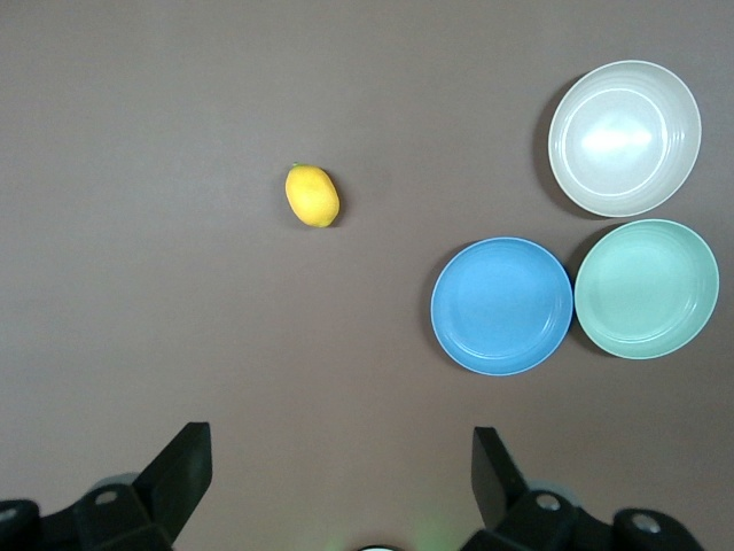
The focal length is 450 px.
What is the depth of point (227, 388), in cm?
67.3
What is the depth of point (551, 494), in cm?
10.7
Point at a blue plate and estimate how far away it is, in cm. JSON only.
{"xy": [502, 297], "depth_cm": 63.5}
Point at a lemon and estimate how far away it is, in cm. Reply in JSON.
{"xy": [312, 195], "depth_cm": 56.3}
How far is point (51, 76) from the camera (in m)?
0.604
